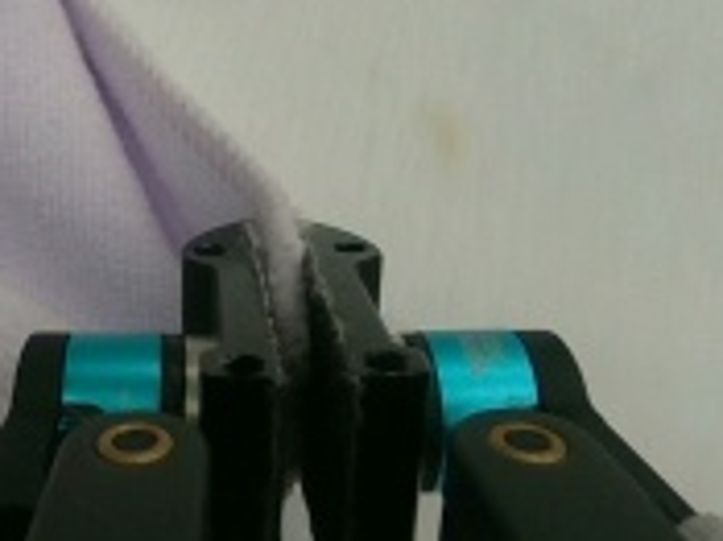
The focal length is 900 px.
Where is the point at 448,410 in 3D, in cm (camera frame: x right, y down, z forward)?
(0.7, 1.2, 8.2)

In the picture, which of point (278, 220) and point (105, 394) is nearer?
point (105, 394)

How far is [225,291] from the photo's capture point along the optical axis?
9.0 cm

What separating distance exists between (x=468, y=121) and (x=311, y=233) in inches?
2.27

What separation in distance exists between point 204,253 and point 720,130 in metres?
0.100

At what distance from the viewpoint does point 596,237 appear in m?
0.147

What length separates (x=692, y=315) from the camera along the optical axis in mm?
145

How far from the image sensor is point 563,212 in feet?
0.485

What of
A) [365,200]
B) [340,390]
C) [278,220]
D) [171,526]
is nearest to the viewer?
[171,526]

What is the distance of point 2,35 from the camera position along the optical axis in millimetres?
121

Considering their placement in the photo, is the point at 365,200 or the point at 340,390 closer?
the point at 340,390

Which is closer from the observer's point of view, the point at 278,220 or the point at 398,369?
the point at 398,369

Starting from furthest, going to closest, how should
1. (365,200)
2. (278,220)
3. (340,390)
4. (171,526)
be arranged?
(365,200)
(278,220)
(340,390)
(171,526)

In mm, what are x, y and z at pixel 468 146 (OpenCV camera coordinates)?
(16, -20, 150)

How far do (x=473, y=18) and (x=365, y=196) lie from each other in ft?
0.137

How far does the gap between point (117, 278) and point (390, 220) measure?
0.047m

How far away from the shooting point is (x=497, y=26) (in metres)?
0.162

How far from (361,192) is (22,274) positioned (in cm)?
5.5

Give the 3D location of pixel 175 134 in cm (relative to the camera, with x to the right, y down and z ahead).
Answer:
(-2.5, -1.8, 11.9)

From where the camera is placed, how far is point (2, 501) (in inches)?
2.58

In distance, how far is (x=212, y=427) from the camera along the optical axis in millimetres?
77

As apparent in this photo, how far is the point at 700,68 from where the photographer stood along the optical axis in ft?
0.545
